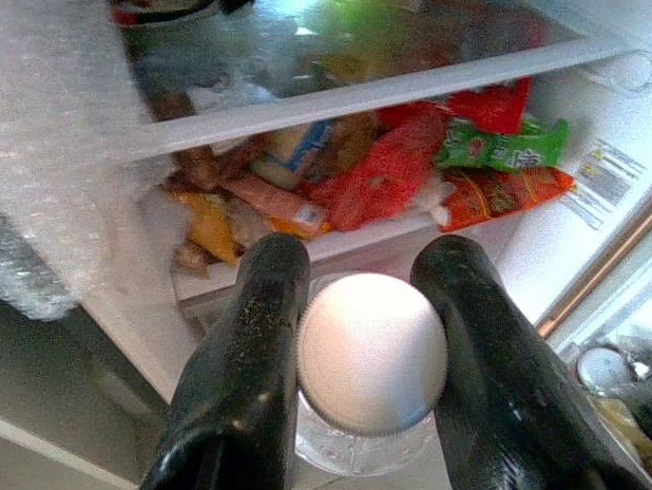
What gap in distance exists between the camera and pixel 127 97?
309 mm

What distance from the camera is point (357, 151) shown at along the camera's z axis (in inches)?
22.35

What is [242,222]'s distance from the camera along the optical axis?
1.818 ft

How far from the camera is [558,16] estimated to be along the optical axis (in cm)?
53.7

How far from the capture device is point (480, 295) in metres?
0.074

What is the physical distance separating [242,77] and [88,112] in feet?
0.854

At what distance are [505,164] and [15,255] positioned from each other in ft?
1.846

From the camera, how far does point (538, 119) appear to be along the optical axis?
2.086 feet

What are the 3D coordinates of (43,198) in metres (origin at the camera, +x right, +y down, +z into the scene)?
(-0.148, -0.025, 0.226)

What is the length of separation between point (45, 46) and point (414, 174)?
421 mm

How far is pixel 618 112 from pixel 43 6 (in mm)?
600

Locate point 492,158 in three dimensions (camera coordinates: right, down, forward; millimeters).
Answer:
(230, -119, 592)

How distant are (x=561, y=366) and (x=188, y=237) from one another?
19.46 inches

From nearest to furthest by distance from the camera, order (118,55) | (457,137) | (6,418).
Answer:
(118,55) < (6,418) < (457,137)

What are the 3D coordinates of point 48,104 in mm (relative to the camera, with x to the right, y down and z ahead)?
(-146, -74, 227)

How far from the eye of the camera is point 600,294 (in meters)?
0.671

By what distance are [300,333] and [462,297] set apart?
2.9 centimetres

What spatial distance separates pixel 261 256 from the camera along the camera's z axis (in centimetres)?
8.9

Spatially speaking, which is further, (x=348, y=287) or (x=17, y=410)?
(x=17, y=410)

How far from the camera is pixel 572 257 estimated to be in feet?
2.261

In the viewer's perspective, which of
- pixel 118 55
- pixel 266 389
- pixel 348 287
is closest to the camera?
pixel 266 389

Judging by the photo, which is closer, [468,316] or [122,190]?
[468,316]
